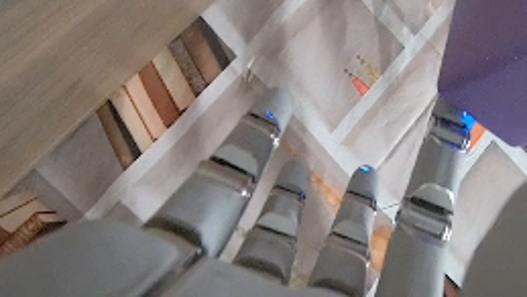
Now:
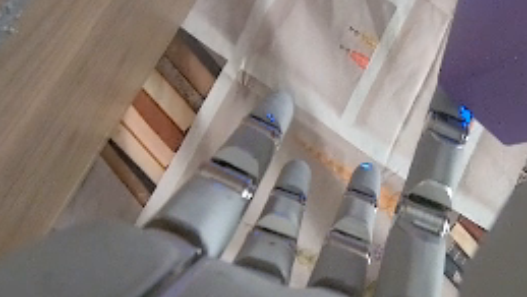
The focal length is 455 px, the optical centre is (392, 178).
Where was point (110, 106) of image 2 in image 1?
[117, 68]
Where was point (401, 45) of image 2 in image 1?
[402, 83]
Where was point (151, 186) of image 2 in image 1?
[136, 152]
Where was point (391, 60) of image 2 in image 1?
[390, 93]
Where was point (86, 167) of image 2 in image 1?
[79, 119]
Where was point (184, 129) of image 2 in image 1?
[181, 108]
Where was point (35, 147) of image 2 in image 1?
[36, 84]
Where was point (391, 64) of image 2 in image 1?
[389, 96]
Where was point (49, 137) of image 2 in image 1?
[52, 78]
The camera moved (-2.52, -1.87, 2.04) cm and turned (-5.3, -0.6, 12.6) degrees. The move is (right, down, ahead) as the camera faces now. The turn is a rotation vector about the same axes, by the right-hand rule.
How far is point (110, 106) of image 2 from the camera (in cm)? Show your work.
In image 1: (117, 68)
Lens distortion: small, but non-square pixels can throw off triangulation
Depth by eye ~ 44.2 cm
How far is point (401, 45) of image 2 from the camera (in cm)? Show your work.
In image 1: (402, 83)
Lens distortion: small, but non-square pixels can throw off triangulation
Depth by eye ~ 58.3 cm
